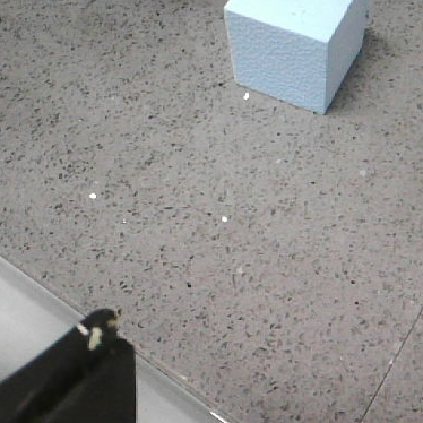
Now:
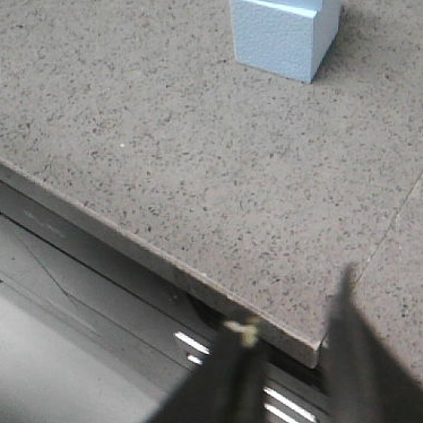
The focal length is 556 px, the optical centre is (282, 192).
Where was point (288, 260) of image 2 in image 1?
[290, 360]
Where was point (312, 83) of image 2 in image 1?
[327, 114]
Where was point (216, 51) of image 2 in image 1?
[211, 71]
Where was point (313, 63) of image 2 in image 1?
[328, 93]
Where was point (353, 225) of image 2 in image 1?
[373, 311]
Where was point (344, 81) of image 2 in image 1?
[366, 112]
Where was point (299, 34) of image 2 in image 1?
[310, 60]
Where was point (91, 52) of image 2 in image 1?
[61, 72]
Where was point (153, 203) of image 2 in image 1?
[125, 275]
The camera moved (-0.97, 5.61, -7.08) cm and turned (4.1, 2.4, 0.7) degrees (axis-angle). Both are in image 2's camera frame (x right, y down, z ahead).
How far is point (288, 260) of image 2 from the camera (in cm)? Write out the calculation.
Same point in image 1: (290, 360)
Lens distortion: small
Corrected for the turn = (290, 360) rotated by (-4.1, -2.4, -0.7) degrees = (269, 405)
Disparity in y = 405 - 260 = 145 px
Pixels from centre = 405 - 192 = 213 px
Depth = (focal length * move down - pixels from centre * move ahead) / disparity = (556 * 5.61 - 213 * (-7.08)) / 145 = (3119.16 - (-1508.04)) / 145 = 4627.2 / 145 = 31.9 cm
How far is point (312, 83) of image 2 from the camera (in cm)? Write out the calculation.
Same point in image 1: (327, 114)
Lens distortion: small
Corrected for the turn = (327, 114) rotated by (-4.1, -2.4, -0.7) degrees = (303, 154)
Disparity in y = 154 - 83 = 71 px
Pixels from centre = 154 - 192 = -38 px
Depth = (focal length * move down - pixels from centre * move ahead) / disparity = (556 * 5.61 - (-38) * (-7.08)) / 71 = (3119.16 - 269.04) / 71 = 2850.12 / 71 = 40.1 cm
